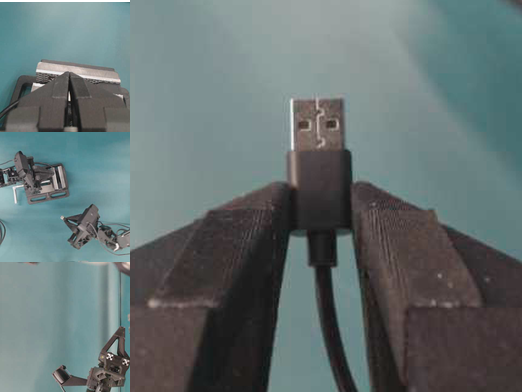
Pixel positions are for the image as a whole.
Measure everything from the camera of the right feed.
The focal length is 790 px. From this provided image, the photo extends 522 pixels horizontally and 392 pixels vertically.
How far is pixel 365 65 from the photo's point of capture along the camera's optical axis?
0.290m

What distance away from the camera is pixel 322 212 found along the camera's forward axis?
0.166 meters

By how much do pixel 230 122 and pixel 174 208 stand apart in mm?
38

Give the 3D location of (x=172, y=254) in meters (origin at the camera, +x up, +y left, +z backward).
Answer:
(-0.008, 0.021, -0.106)

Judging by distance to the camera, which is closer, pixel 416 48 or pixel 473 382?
pixel 473 382

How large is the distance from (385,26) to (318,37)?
0.026 m

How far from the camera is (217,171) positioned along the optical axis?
0.285 meters

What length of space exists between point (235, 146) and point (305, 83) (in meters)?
0.034

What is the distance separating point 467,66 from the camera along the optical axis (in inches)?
11.01

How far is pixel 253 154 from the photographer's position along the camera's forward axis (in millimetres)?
285

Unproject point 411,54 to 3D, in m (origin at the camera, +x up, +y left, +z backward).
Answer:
(0.051, -0.031, -0.286)

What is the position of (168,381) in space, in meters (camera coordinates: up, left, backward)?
(-0.018, 0.015, -0.076)

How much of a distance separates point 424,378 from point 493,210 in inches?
7.27

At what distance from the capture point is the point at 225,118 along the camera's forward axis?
29.3 centimetres

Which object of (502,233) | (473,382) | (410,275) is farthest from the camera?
(502,233)

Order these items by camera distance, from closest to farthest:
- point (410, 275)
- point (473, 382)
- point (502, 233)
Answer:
1. point (473, 382)
2. point (410, 275)
3. point (502, 233)

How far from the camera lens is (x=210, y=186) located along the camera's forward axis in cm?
28.3

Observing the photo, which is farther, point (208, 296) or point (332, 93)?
point (332, 93)

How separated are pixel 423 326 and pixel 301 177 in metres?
0.084

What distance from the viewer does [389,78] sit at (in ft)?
0.935

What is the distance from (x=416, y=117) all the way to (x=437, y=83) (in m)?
0.015

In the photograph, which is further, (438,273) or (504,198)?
(504,198)

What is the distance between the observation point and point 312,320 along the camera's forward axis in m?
0.252
